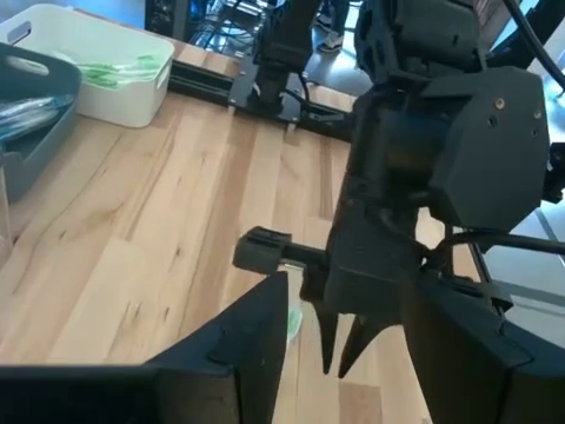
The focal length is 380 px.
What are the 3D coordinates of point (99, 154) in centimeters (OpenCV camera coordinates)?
(-23.6, -7.4, 51.6)

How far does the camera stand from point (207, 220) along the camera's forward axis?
1.599ft

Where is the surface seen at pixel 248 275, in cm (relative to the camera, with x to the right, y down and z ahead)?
(-3.8, 7.3, 44.6)

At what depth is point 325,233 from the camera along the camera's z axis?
0.524 metres

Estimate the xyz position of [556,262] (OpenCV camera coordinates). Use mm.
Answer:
(1546, 283, 2010)

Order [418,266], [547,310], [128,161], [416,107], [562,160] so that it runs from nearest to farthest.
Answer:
[416,107], [418,266], [128,161], [562,160], [547,310]

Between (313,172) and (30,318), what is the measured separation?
408 millimetres

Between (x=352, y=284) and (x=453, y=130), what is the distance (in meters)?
0.107

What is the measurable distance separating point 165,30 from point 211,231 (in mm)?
2417

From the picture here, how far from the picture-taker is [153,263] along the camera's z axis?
1.400 ft

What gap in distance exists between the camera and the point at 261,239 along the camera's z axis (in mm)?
273

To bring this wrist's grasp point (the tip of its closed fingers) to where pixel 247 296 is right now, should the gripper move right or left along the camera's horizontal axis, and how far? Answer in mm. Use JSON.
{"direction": "left", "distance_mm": 27}

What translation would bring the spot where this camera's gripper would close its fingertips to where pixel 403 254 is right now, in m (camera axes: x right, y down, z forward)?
(0.054, 0.006, 0.118)

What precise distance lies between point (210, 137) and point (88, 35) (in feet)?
0.756

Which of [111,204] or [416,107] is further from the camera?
[111,204]

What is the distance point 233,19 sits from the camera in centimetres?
256.3

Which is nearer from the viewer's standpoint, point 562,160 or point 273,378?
point 273,378

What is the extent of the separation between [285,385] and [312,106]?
0.492 metres

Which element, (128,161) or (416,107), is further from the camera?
(128,161)

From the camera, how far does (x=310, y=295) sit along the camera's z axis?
0.265m

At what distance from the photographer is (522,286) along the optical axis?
1.791 m

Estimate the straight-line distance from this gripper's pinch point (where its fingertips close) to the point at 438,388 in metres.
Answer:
0.037

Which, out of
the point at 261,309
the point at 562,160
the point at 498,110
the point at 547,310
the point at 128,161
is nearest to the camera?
the point at 261,309

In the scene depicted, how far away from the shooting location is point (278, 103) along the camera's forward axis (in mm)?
667

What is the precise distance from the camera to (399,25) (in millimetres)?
217

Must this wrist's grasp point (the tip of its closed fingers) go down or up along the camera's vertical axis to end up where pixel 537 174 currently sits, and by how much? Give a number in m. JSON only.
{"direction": "up", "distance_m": 0.039}

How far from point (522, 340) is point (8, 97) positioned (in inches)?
24.66
